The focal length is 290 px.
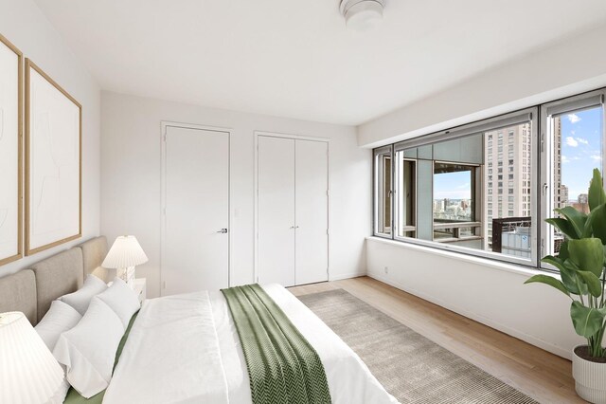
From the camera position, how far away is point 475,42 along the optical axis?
2262mm

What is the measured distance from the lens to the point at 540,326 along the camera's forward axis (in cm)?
260

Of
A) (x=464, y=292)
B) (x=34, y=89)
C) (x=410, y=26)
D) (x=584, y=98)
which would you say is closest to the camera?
(x=34, y=89)

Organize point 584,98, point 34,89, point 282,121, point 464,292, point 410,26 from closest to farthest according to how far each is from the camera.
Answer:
point 34,89 < point 410,26 < point 584,98 < point 464,292 < point 282,121

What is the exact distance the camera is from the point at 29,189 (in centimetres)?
168

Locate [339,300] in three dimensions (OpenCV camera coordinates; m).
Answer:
(0.49, 1.31, 3.82)

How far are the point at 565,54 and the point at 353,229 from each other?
3.34 metres

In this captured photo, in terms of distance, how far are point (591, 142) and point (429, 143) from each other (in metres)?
1.73

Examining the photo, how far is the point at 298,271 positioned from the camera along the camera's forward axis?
4.46m

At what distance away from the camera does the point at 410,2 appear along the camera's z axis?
71.2 inches

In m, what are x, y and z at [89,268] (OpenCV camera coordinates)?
(-1.88, 0.59, 2.51)

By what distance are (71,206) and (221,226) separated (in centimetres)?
179

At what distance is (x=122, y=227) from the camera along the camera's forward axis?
3408mm

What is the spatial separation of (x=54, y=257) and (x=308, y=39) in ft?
7.77

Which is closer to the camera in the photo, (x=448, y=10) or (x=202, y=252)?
(x=448, y=10)

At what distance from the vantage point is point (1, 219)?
1.43 m

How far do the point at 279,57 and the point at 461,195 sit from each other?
2.95m

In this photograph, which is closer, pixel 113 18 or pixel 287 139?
pixel 113 18

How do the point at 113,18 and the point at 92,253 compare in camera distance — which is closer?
the point at 113,18

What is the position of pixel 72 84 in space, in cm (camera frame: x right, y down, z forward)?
(-195, -99, 241)

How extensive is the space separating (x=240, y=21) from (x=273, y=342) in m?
2.17

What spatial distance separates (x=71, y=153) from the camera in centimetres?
229

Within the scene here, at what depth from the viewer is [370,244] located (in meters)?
4.93
